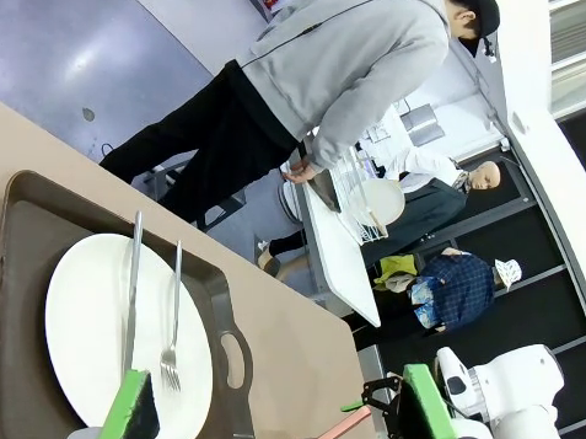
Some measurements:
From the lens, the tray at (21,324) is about 34.2 centimeters away.
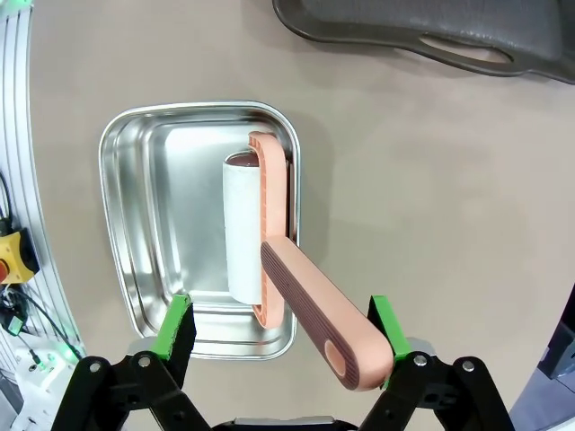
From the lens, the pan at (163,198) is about 24.7 centimeters away.
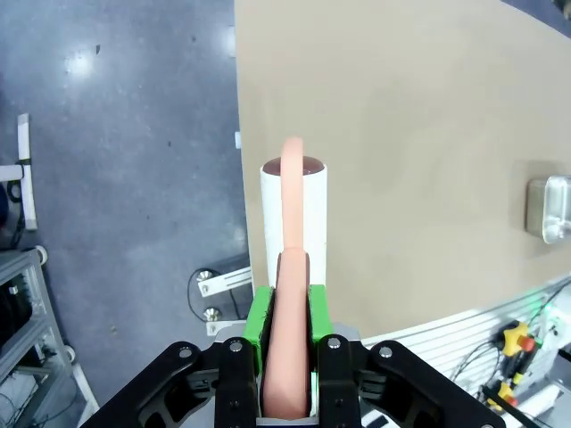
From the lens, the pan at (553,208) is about 52.3 centimeters away.
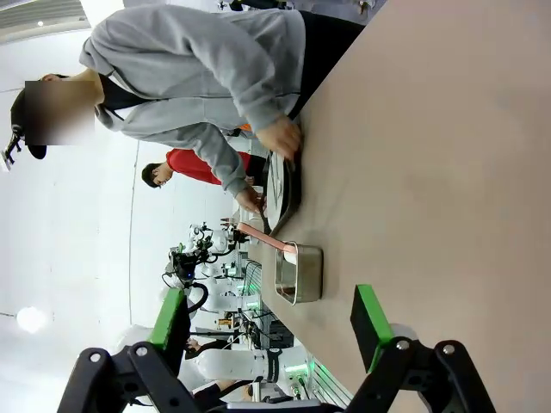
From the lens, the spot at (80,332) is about 375.9 centimeters away.
